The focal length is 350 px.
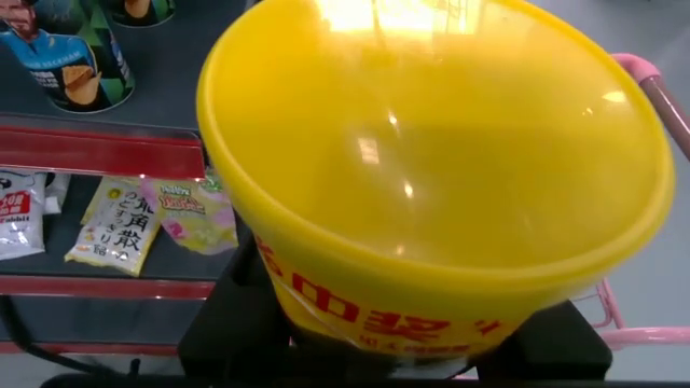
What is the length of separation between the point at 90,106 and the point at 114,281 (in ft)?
1.535

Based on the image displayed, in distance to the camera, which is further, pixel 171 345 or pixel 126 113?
pixel 171 345

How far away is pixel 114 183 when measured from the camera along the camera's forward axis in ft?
2.280

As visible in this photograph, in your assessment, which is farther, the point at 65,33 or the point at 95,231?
the point at 95,231

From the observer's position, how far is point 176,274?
0.657 metres

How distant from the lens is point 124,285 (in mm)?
644

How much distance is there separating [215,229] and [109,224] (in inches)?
8.37

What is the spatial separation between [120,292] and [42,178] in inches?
10.28

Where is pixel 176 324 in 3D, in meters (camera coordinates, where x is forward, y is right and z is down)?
(0.974, -0.457, 0.349)

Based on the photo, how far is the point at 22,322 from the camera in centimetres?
93.2

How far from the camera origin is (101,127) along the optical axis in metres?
0.290

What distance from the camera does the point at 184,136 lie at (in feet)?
0.979

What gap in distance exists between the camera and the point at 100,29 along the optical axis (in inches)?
10.03

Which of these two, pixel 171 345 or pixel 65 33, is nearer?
pixel 65 33

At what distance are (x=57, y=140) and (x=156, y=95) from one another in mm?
86

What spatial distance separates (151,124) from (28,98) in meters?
0.103

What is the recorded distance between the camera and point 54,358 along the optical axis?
93.2 cm

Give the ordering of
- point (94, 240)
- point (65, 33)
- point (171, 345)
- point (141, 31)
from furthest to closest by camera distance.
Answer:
1. point (171, 345)
2. point (94, 240)
3. point (141, 31)
4. point (65, 33)

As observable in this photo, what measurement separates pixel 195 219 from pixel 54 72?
0.373 metres

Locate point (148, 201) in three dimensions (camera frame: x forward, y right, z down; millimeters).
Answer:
(593, -325, 6)

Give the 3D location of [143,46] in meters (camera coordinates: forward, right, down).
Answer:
(0.345, -0.194, -0.148)

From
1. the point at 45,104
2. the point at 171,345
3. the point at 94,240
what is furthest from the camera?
the point at 171,345

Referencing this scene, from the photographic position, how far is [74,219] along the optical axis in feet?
2.221
